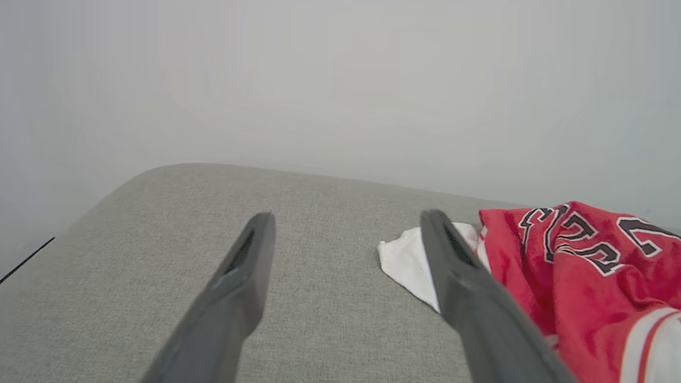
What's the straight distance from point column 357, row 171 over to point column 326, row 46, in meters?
about 0.230 meters
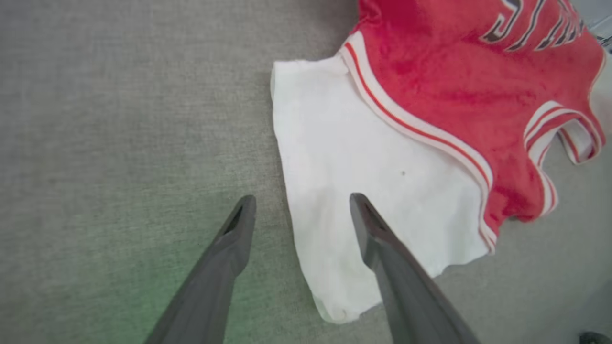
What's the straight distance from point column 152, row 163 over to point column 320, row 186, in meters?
about 0.081 meters
